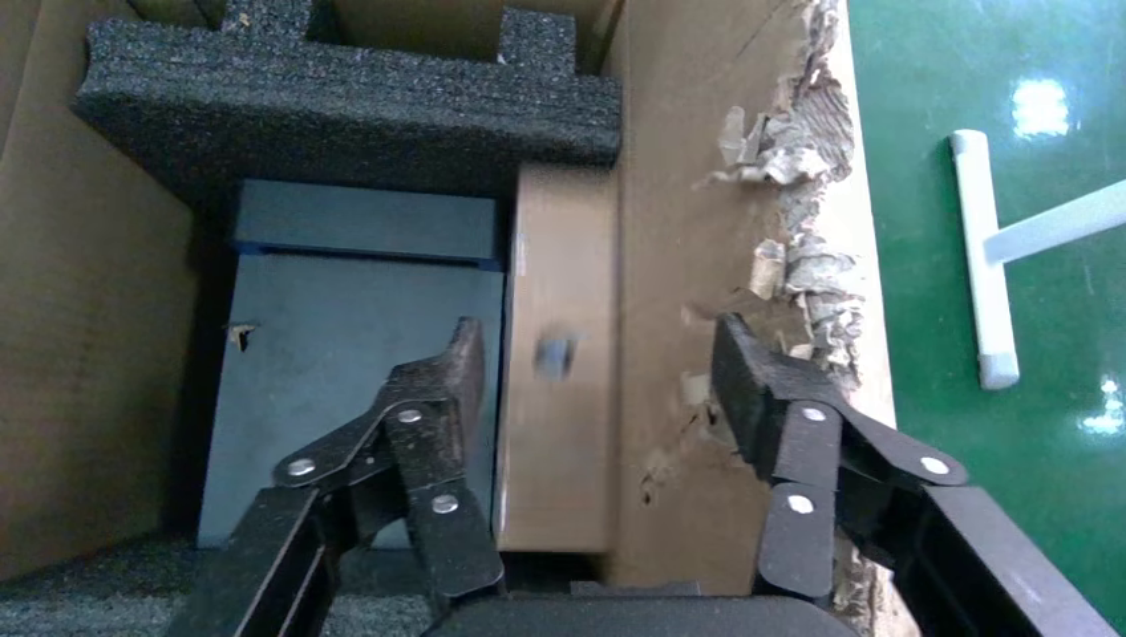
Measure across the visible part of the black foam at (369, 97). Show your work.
Physical size ≈ 28.3 cm
Opposite edges: (77, 111), (619, 86)
Size in pixels = √((619 - 77)² + (111 - 86)²) = 543 px
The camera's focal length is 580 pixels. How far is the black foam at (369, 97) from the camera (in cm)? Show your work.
Depth = focal length · physical size / size in pixels = 580 · 28.3 / 543 = 30.2 cm
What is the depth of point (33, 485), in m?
0.288
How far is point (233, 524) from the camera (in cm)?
35.2
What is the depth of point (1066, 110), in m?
1.137
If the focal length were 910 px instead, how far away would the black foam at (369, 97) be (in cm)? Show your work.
Depth = focal length · physical size / size in pixels = 910 · 28.3 / 543 = 47.4 cm
